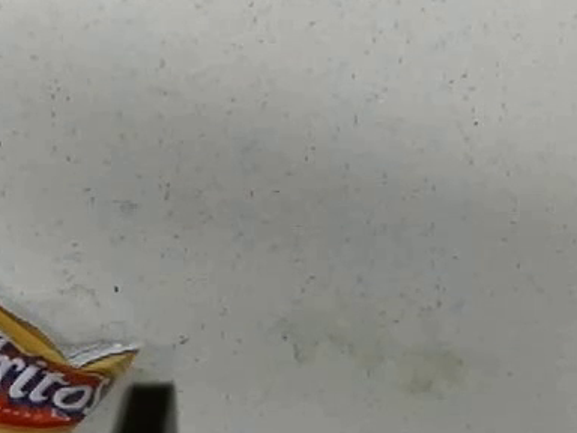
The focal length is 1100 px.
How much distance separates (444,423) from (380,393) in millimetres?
54

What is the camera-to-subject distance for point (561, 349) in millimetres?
733

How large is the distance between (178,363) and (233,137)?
149mm

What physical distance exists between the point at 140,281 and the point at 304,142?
0.419 ft

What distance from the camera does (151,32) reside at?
59.9 cm

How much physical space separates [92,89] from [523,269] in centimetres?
29.3

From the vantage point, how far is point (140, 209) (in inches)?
25.07

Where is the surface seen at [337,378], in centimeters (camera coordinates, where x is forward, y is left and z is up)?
(70.7, -3.1, -10.5)

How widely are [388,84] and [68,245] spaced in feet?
0.68

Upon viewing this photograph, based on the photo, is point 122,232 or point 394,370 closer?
point 122,232

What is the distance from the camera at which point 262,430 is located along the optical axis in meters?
0.71

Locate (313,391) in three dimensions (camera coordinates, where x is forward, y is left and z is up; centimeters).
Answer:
(70.8, -1.6, -11.4)

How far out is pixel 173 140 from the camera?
24.61 inches

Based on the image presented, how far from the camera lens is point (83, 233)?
0.64m

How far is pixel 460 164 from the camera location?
2.188ft

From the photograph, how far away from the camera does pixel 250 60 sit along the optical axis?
2.023 ft

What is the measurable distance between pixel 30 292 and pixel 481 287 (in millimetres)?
281

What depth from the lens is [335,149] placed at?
646 millimetres

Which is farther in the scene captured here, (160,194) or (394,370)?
(394,370)

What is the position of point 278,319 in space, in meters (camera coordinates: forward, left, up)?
(0.682, 0.006, -0.064)
